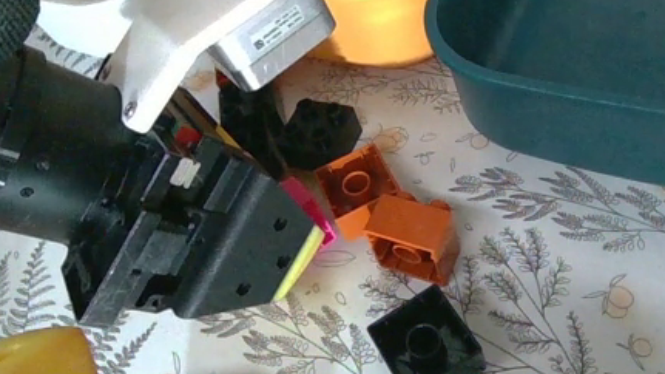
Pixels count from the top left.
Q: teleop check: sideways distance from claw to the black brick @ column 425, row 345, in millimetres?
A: Roughly 14 mm right for the black brick @ column 425, row 345.
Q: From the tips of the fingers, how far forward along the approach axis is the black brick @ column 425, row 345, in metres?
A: Roughly 0.095 m.
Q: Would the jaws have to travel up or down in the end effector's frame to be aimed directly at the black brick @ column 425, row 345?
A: In the end effector's frame, pointing straight at the black brick @ column 425, row 345 requires the gripper to move down.
